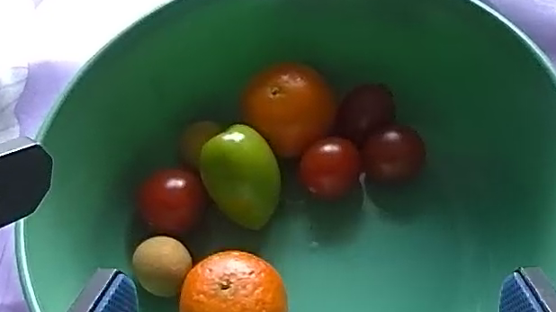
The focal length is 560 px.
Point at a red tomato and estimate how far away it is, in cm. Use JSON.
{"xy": [333, 163], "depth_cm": 23.6}
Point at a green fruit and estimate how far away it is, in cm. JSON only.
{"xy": [237, 163], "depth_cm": 22.8}
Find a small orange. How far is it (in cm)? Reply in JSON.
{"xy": [233, 293], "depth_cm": 19.1}
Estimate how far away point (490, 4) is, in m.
0.290
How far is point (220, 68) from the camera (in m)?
0.255
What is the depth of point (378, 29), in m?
0.247
